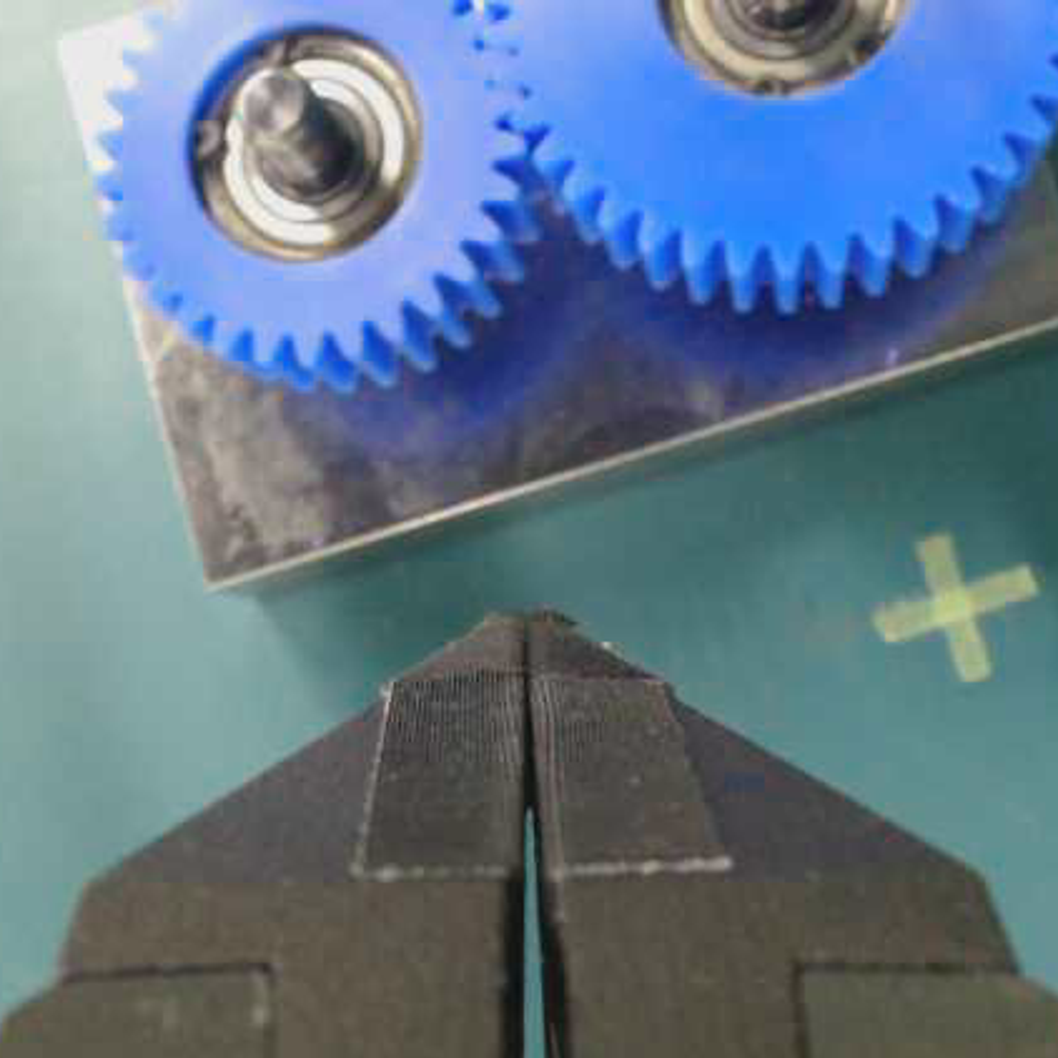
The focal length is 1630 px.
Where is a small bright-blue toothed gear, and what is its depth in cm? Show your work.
Pixel: (337, 319)
Opposite edges: (106, 195), (520, 195)
Size in the image = 520 - 106 = 414 px
True size: about 6.0 cm
Depth = focal length * true size / size in the image = 1630 * 6.0 / 414 = 23.6 cm
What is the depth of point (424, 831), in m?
0.100
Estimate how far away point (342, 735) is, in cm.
11.7
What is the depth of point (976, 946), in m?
0.083
